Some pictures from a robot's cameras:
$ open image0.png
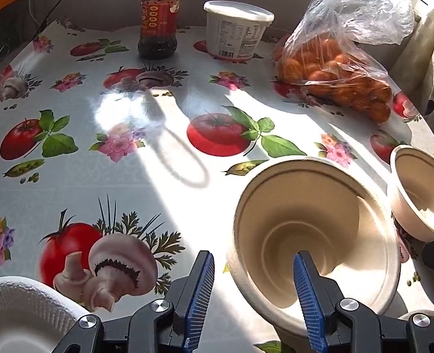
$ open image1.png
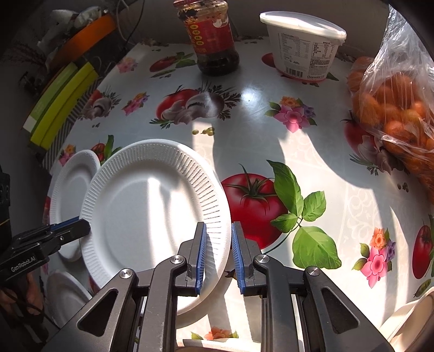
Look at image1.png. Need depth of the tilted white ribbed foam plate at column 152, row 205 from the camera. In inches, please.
6.0 inches.
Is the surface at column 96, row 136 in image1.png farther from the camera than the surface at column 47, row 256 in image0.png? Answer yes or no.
Yes.
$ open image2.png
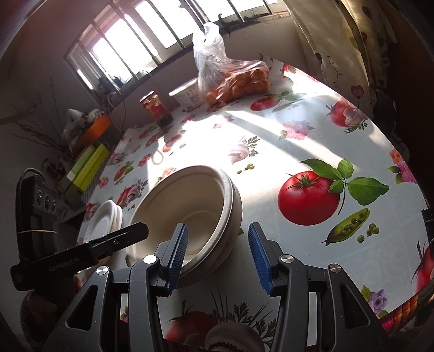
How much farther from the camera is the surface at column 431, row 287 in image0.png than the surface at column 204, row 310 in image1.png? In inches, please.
2.2 inches.
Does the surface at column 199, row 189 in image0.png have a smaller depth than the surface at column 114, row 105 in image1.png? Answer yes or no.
Yes.
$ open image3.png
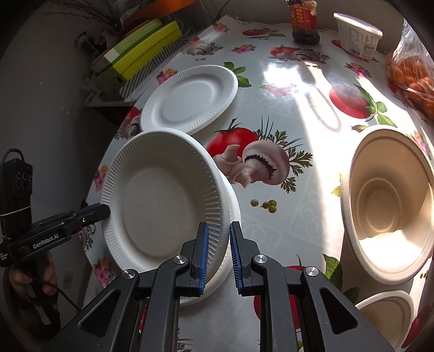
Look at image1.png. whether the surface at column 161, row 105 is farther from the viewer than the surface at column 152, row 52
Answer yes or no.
No.
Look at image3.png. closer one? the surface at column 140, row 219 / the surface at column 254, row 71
The surface at column 140, row 219.
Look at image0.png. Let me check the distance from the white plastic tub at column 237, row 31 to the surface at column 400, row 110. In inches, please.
13.1 inches.
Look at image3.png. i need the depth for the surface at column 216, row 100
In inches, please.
8.9 inches.
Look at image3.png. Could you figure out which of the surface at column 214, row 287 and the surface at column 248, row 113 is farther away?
The surface at column 248, row 113.
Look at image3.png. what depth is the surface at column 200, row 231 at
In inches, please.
4.2 inches.
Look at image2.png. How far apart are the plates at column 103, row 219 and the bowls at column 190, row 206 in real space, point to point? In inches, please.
10.9 inches.
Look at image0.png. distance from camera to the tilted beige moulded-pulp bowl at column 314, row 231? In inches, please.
7.6 inches.
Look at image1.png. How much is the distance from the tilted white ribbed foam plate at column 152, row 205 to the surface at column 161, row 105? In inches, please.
6.0 inches.
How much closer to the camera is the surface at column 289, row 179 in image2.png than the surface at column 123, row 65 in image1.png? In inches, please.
3.9 inches.
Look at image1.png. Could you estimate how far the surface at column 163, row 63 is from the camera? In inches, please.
11.2 inches.
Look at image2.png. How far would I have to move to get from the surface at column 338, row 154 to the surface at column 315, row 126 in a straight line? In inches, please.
2.7 inches.
